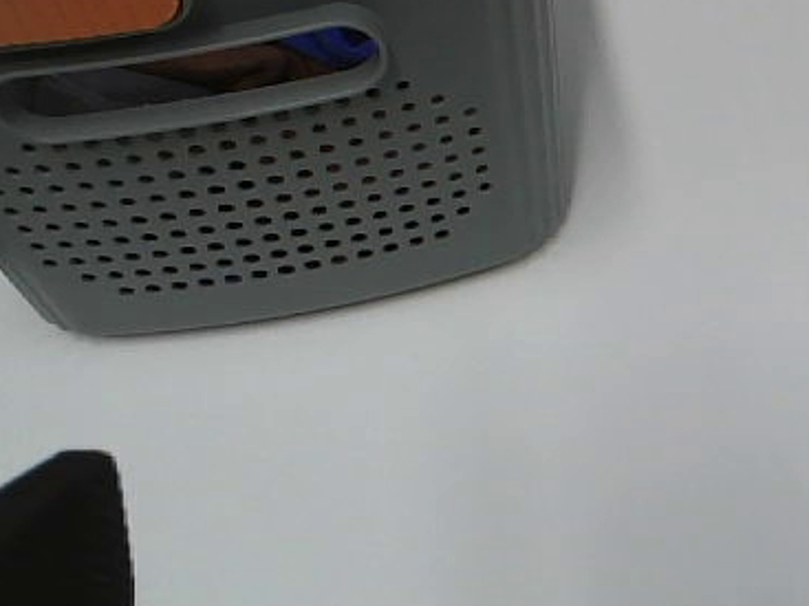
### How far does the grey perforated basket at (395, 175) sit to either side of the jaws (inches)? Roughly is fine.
left by 2 in

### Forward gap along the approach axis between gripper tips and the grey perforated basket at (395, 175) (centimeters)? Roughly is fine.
around 27 cm

